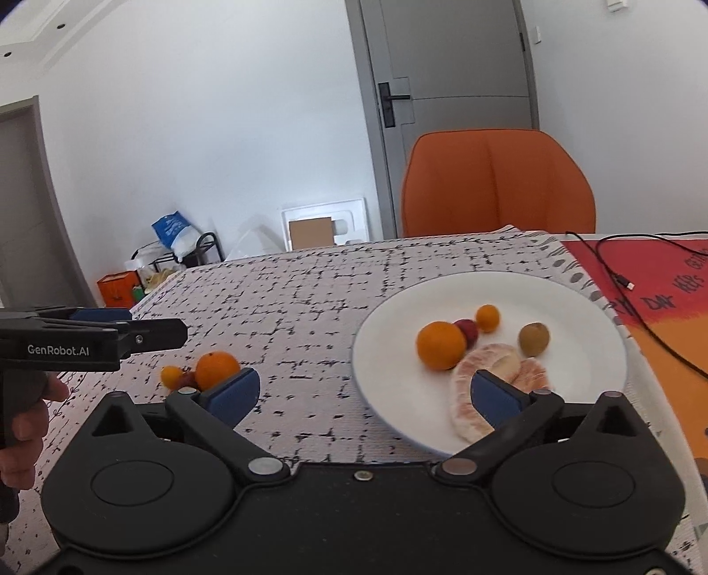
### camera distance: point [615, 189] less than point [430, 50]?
Yes

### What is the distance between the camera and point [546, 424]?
0.069 m

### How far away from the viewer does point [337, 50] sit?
1.325 m

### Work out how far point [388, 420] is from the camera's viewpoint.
0.175 m

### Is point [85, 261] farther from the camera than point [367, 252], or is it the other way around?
Point [85, 261]

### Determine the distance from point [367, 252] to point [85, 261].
2.745 m

